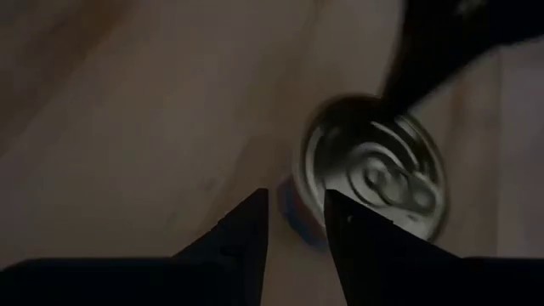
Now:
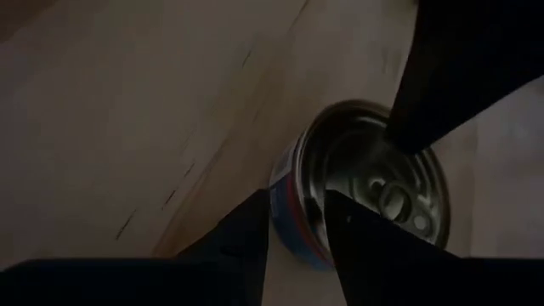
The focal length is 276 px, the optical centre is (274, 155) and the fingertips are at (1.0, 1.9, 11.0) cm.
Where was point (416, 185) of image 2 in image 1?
[414, 164]
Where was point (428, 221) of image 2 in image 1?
[429, 196]
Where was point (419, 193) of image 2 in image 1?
[417, 171]
